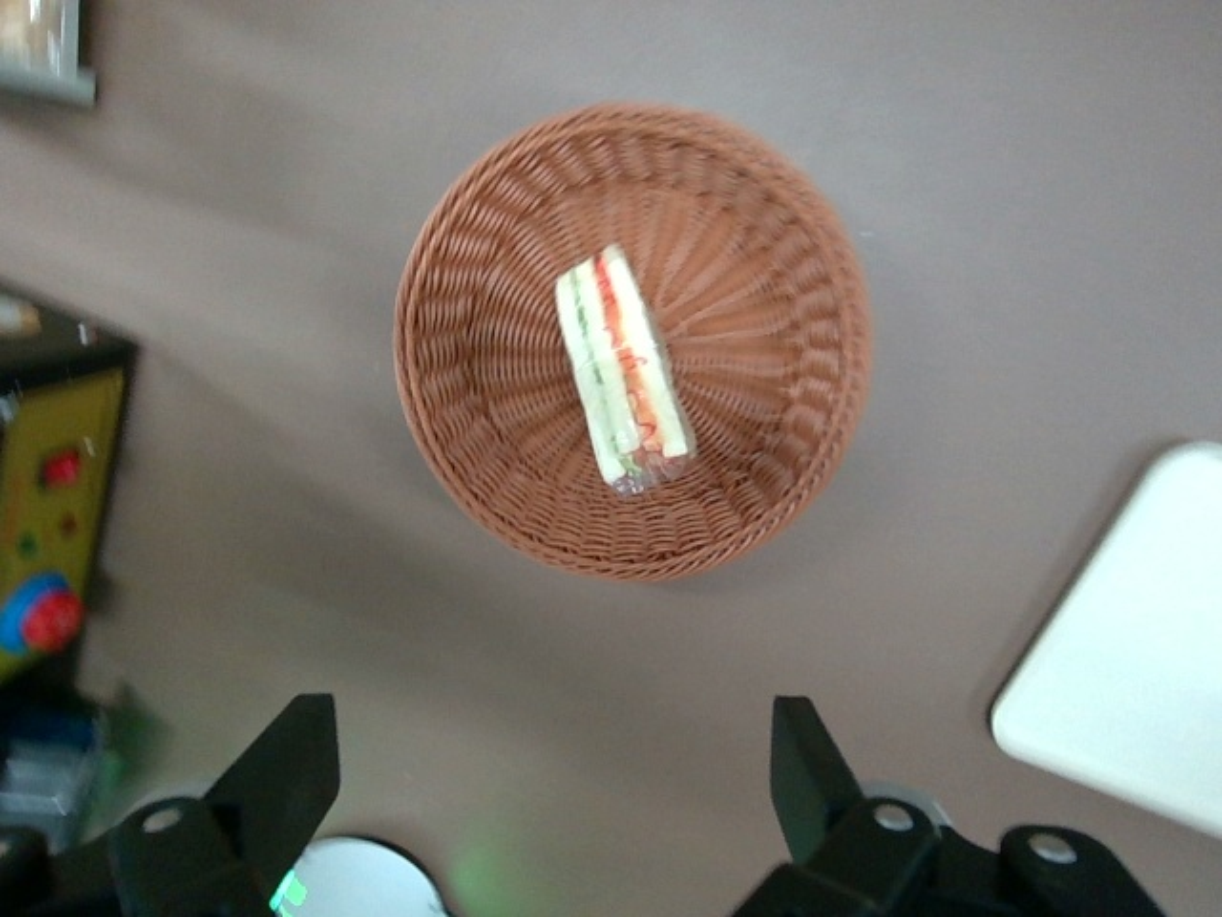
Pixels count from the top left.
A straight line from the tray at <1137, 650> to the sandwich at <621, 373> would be 44.0 centimetres long.
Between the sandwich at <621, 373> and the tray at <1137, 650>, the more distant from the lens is the tray.
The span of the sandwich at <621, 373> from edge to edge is 5.2 centimetres.
